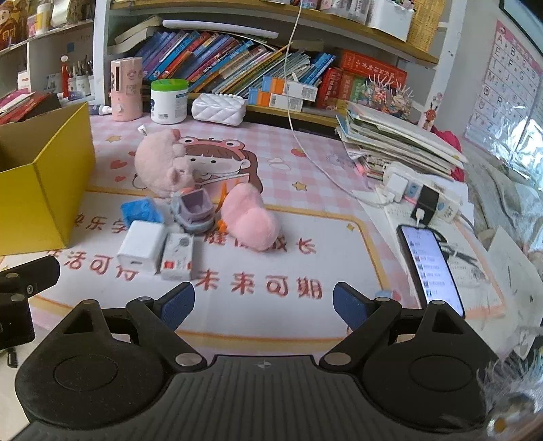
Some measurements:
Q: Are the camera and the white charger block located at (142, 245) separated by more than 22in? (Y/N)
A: N.
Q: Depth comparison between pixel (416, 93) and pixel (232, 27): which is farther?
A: Pixel (416, 93).
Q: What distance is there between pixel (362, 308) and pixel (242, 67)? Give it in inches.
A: 28in.
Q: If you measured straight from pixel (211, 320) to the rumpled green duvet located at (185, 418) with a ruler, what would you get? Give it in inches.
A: Not in frame.
